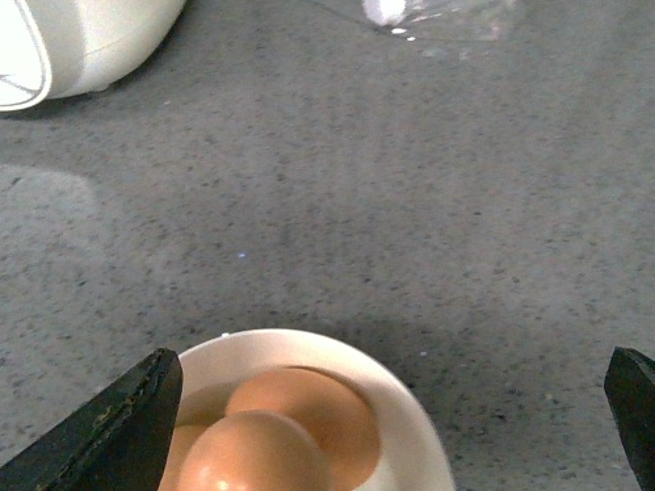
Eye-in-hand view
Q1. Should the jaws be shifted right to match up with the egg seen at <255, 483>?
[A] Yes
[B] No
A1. B

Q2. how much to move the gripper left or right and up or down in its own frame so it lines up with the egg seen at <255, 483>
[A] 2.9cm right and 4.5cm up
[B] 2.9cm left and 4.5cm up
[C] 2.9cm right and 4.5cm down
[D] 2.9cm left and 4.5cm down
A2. D

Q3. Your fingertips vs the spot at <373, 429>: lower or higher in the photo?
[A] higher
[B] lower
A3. A

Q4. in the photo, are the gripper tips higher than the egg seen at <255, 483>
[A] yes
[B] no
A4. A

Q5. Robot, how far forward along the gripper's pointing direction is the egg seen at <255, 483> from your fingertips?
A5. 0.6cm

